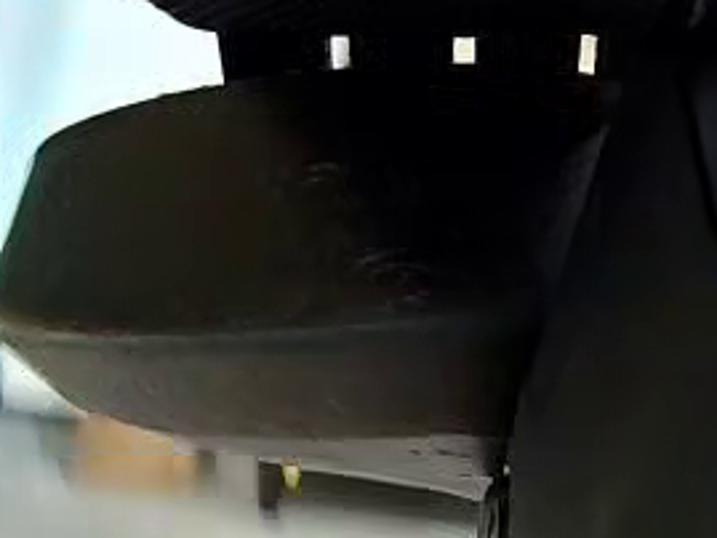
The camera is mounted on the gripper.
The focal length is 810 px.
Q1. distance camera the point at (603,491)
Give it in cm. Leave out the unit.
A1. 8.8

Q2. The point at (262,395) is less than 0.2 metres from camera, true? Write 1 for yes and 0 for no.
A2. 1

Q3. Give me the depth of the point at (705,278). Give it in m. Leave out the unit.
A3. 0.072

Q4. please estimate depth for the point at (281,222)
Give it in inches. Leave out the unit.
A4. 4.2

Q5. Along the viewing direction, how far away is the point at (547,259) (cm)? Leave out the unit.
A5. 9.4

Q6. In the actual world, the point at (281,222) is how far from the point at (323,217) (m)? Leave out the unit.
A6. 0.006

